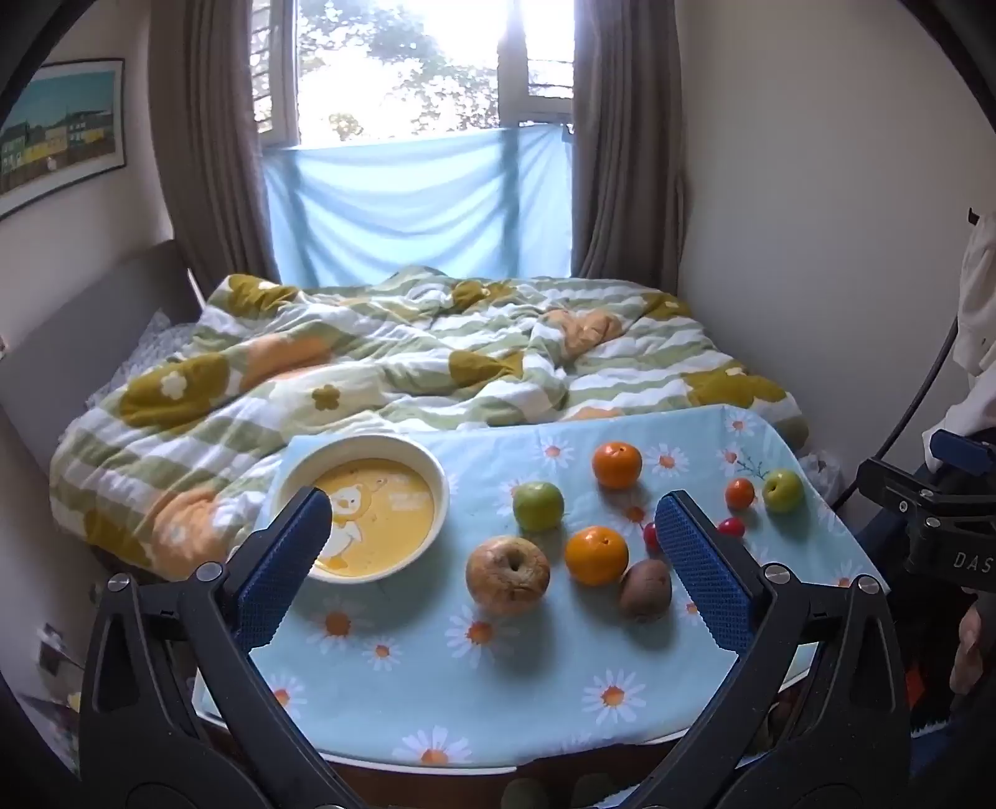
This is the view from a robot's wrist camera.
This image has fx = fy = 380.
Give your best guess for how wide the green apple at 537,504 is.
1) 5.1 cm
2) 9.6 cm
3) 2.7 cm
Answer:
1
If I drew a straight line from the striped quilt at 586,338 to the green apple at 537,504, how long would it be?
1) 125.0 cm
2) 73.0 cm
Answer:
2
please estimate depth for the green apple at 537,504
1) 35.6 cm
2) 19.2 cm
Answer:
1
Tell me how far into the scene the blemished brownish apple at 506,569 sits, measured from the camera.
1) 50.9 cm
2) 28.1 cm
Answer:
2
